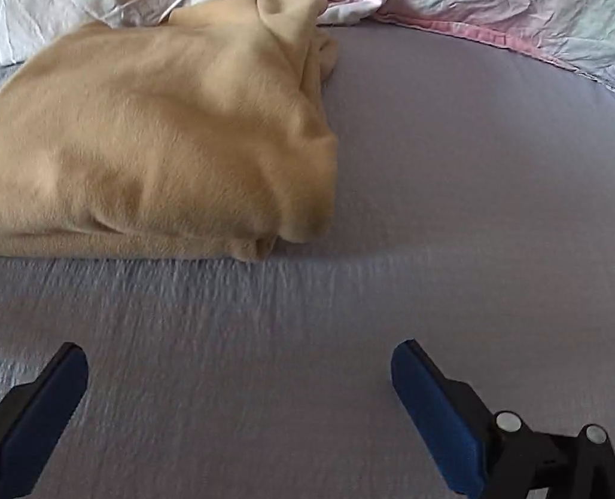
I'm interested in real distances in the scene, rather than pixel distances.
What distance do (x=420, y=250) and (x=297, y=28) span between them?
0.441ft

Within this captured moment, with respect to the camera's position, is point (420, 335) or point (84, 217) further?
point (420, 335)

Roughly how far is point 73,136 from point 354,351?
145mm

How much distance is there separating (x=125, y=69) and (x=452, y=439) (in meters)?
0.203

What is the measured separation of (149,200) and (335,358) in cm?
8.7

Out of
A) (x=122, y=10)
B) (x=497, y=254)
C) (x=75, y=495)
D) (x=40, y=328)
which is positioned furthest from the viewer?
(x=122, y=10)

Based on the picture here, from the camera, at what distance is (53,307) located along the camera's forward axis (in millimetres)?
136

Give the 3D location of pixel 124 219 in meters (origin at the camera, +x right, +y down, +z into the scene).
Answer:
(-0.063, -0.010, 0.115)

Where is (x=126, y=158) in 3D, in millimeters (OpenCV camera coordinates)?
(-66, -34, 122)

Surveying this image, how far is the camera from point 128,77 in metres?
0.148

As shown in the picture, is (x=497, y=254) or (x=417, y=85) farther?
(x=417, y=85)

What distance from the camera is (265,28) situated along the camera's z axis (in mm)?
176

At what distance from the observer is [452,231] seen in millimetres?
169

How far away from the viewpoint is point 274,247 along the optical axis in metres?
0.160

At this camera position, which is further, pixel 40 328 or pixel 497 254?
pixel 497 254

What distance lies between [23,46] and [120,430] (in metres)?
0.409

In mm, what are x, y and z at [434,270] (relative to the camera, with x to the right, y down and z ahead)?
(56, 9, 156)

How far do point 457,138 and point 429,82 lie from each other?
2.67 inches

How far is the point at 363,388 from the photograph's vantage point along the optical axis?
12.6 cm

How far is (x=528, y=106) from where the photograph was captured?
24.5 cm

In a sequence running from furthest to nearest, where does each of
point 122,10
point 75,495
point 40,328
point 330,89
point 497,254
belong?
point 122,10 → point 330,89 → point 497,254 → point 40,328 → point 75,495

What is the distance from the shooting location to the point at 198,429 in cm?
11.4

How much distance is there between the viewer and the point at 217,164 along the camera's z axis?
0.114m
